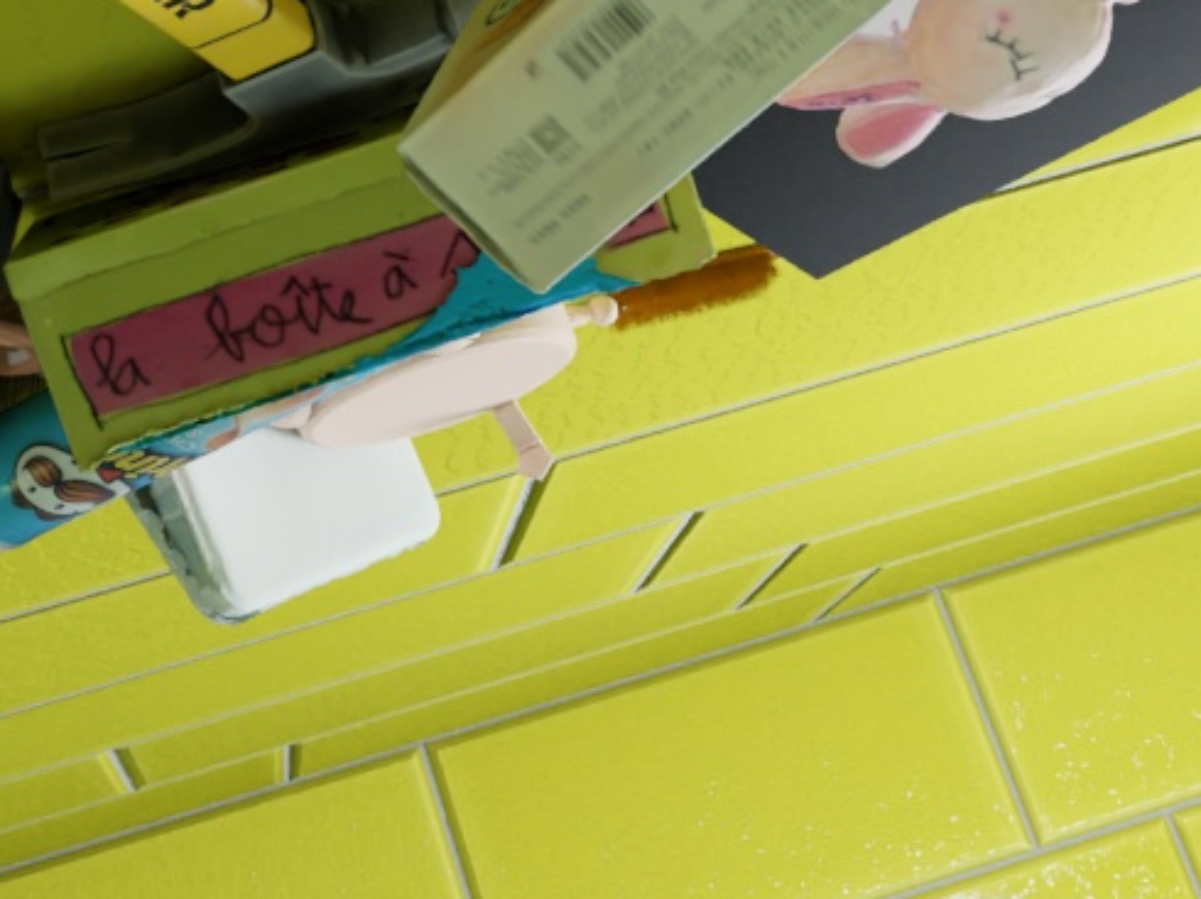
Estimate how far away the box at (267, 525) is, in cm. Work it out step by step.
Opposite edges: (165, 560), (418, 455)
Real span ≈ 12.6 cm
Span in pixels = √((418 − 165)² + (560 − 455)²) = 274 px
Focal length ≈ 2250 px
Distance = focal length × real span ÷ span in pixels = 2250 × 12.6 ÷ 274 = 103.5 cm
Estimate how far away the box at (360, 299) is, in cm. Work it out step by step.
Opposite edges: (55, 412), (692, 183)
Real span ≈ 22.8 cm
Span in pixels = √((692 − 55)² + (412 − 183)²) = 677 px
Distance = focal length × real span ÷ span in pixels = 2250 × 22.8 ÷ 677 = 75.8 cm
